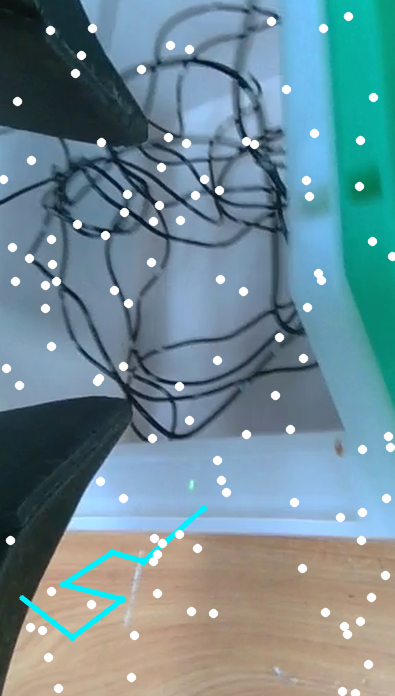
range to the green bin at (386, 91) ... 105 millimeters
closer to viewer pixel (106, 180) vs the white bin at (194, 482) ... the white bin at (194, 482)
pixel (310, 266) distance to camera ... 104 millimeters
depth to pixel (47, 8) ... 78 millimeters
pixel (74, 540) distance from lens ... 220 millimeters
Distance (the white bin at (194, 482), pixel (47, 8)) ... 111 millimeters
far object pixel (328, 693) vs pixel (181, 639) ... pixel (181, 639)
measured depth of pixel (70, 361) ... 195 millimeters
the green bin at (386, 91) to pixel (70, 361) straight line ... 129 millimeters
